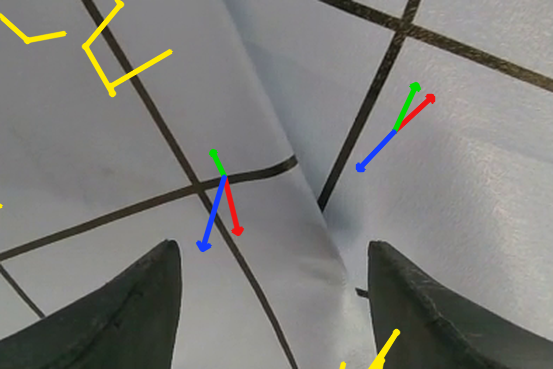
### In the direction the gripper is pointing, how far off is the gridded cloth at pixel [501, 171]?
1.4 centimetres

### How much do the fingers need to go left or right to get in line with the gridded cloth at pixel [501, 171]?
right by 6.1 centimetres

